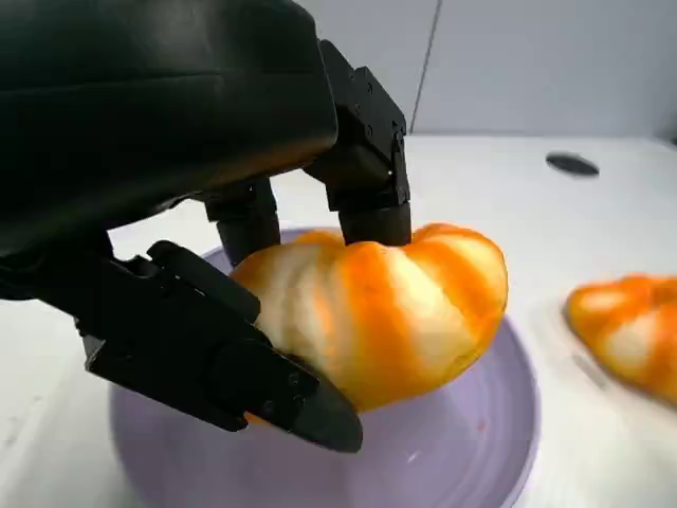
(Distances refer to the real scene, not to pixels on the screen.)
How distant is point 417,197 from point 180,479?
27.9 cm

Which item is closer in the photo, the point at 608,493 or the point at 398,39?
the point at 608,493

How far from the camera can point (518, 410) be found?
192 millimetres

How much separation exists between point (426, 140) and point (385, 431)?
0.349m

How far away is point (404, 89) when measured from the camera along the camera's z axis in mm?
418

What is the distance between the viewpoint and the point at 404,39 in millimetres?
385

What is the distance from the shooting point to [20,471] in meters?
0.171

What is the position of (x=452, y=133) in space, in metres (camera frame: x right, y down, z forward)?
(0.122, -0.138, 0.470)

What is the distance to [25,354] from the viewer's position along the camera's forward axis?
0.705 feet

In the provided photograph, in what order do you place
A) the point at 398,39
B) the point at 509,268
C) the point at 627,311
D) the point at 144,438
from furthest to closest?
1. the point at 398,39
2. the point at 509,268
3. the point at 627,311
4. the point at 144,438

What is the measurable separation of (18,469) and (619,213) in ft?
1.482

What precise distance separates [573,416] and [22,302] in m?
0.312

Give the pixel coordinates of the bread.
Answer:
(386,311)

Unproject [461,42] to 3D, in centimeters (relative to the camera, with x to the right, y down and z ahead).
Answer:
(11.3, -20.5, 39.6)

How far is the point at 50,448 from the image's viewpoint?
179 mm

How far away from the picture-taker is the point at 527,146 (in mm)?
471

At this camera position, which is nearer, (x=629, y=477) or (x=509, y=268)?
(x=629, y=477)

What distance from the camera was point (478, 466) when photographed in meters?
0.180
